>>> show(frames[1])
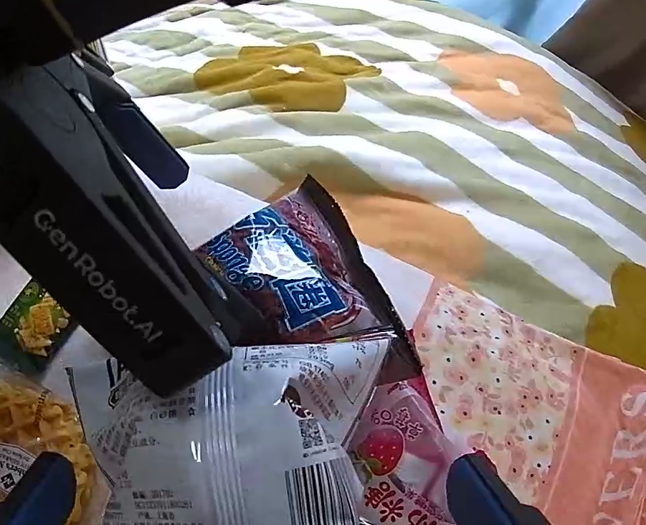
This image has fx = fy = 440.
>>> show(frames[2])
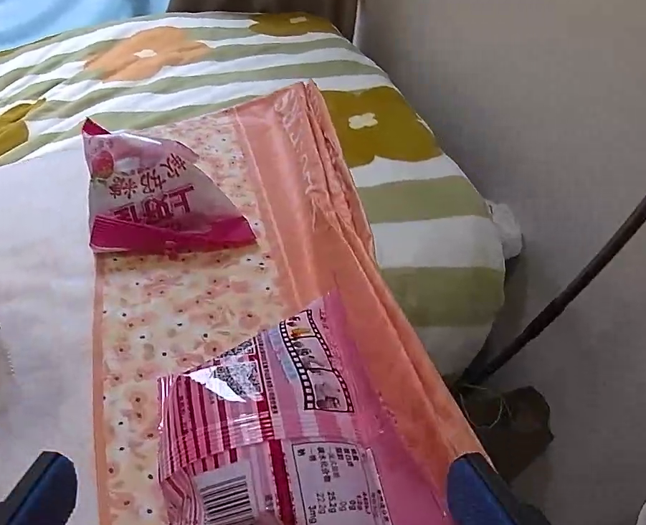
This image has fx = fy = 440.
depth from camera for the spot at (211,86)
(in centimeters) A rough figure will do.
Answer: Approx. 77 centimetres
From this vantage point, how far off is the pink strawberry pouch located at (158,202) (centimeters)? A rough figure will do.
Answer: Approx. 25 centimetres
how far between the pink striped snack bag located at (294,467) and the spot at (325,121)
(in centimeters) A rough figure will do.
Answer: Approx. 25 centimetres
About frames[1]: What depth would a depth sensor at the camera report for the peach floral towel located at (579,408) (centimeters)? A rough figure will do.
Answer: Approx. 22 centimetres
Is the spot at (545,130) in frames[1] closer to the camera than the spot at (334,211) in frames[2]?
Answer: No
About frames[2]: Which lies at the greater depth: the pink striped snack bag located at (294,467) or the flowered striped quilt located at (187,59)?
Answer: The flowered striped quilt
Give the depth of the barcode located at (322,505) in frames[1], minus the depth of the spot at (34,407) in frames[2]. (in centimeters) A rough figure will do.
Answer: -9 centimetres
